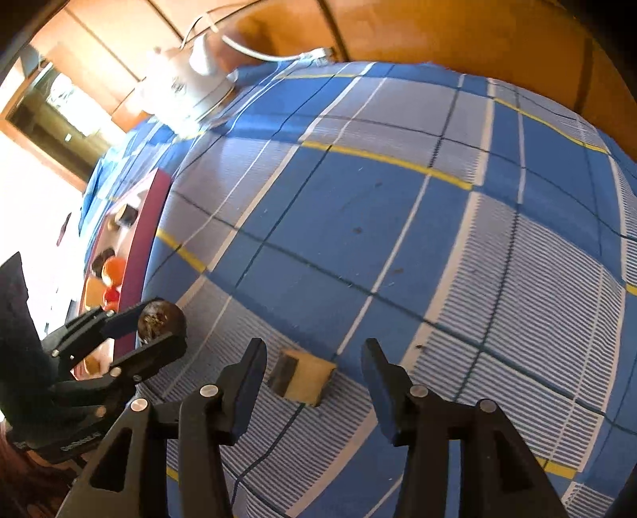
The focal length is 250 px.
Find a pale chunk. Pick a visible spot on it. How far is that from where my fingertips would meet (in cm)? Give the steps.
Where the fingertips would meet: at (315, 345), depth ~ 12.9 cm
Pale chunk: at (303, 377), depth ~ 11.9 cm
Forward = object depth - fingertip depth = 11.9 - 12.9 = -1.0 cm
Right of the fingertips ~ -0.7 cm
Down from the fingertips ~ 1.4 cm
Straight-line distance = sqrt(forward**2 + right**2 + down**2) = sqrt((-1.0)**2 + (-0.7)**2 + 1.4**2) = 1.9 cm
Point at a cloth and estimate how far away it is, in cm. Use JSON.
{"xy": [398, 223], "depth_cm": 15.9}
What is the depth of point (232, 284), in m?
0.188
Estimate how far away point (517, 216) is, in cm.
12.7
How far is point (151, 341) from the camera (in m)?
0.119
